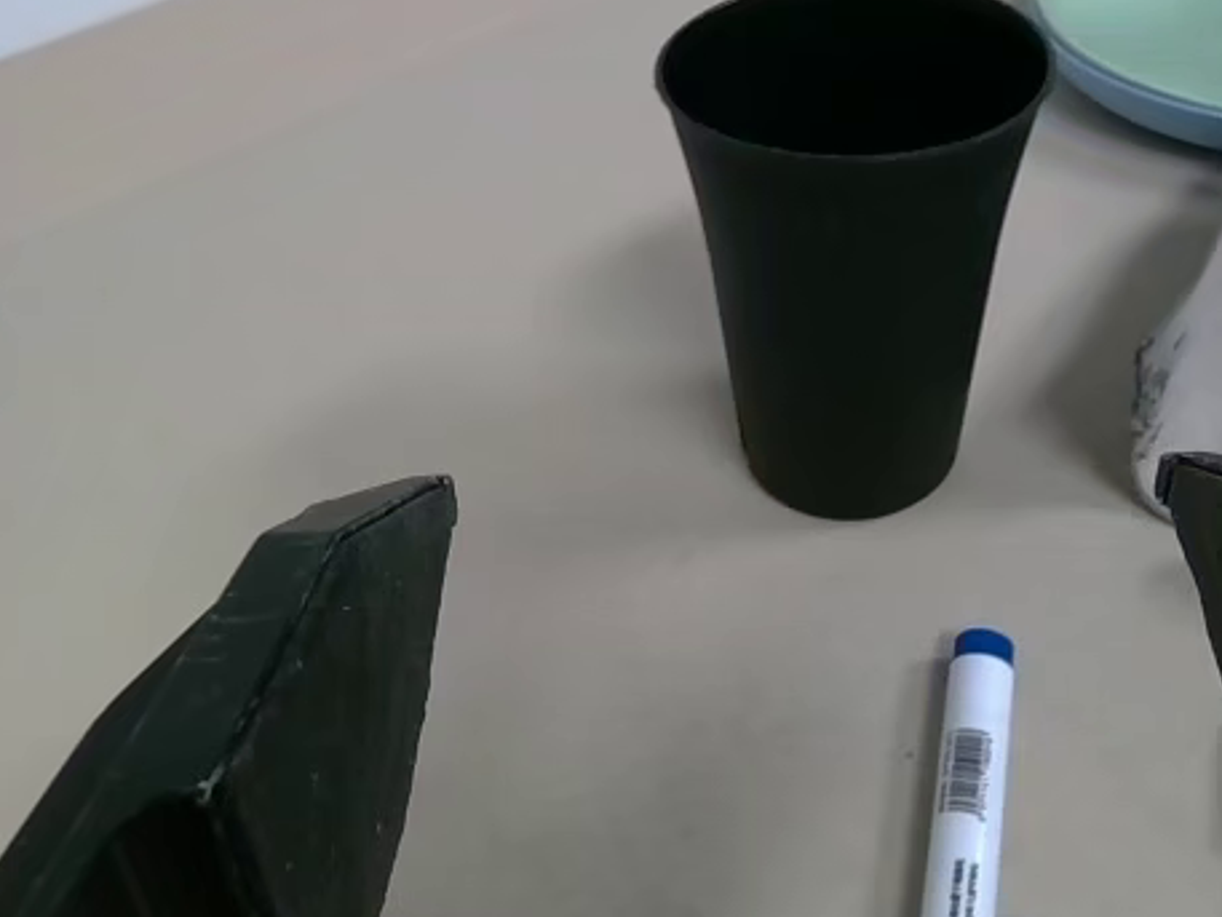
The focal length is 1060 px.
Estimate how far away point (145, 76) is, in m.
0.441
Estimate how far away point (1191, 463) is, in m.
0.101
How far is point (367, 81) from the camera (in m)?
0.429
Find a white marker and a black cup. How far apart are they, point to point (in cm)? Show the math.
White marker: at (961, 880), depth ≈ 16.7 cm
Black cup: at (848, 266), depth ≈ 19.3 cm
Gap in the image plane ≈ 10.2 cm
Depth gap = 19.3 - 16.7 = 2.6 cm
Total distance = √(gap in the image plane² + depth gap²) = √(10.2² + 2.6²) = 10.5 cm
